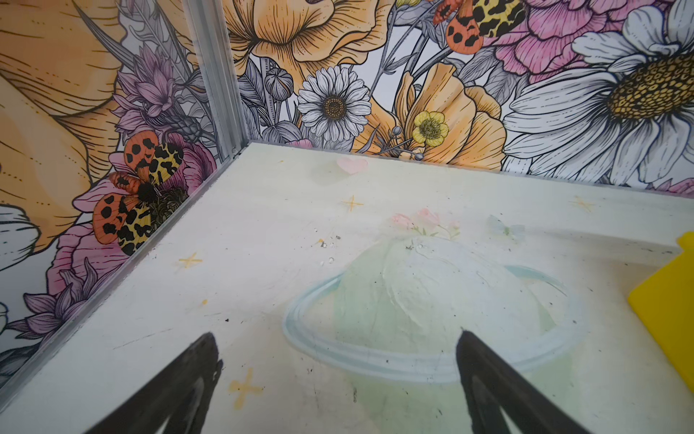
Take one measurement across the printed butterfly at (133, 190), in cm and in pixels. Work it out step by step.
Actual size: about 6.1 cm
Edges: (109, 180), (156, 200)
Size in pixels = sqrt((156 - 109)^2 + (200 - 180)^2) = 51 px
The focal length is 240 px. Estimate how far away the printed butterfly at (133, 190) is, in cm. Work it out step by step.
Distance = focal length * actual size / size in pixels = 240 * 6.1 / 51 = 28.7 cm
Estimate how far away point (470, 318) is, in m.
0.220
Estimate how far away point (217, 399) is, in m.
0.171
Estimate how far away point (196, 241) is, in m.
0.275
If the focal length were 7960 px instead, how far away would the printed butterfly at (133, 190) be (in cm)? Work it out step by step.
Distance = focal length * actual size / size in pixels = 7960 * 6.1 / 51 = 952.1 cm
